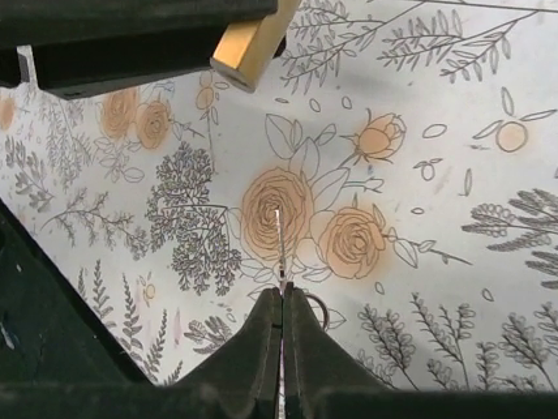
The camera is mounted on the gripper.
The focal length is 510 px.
Input: Let me know the depth of point x=460, y=116. I need it in cm. A rough figure will do.
Output: It's roughly 17 centimetres from the lens.
Input: Point x=535, y=321: less than 7.1 centimetres from camera? (Y/N)
Output: N
Input: In the actual world, point x=387, y=381 is how far from point x=460, y=116, in cm? A rough figure will do.
Output: My estimate is 9 centimetres.
Input: Tell me how far into the scene point x=337, y=285 sits, measured from the camera. I need it in cm. A rough figure will do.
Output: About 19 centimetres.
Input: How far apart are point x=202, y=208 and point x=69, y=396 in real space, point to point, in cm? A rough figure will do.
Output: Looks like 21 centimetres.
Input: Need depth of point x=142, y=259 from the camera. I need it in cm. A rough figure will do.
Output: Maybe 27 centimetres.
